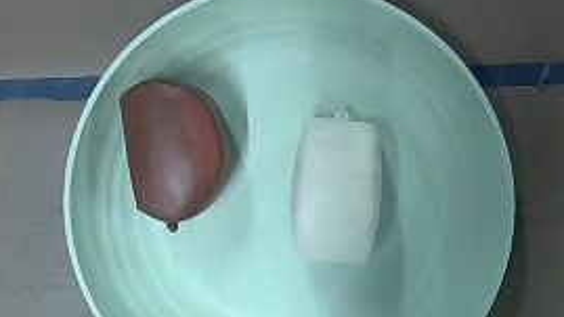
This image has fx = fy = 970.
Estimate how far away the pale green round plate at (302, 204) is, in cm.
43.0
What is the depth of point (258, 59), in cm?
44.4
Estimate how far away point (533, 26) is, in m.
0.447
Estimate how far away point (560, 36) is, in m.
0.448
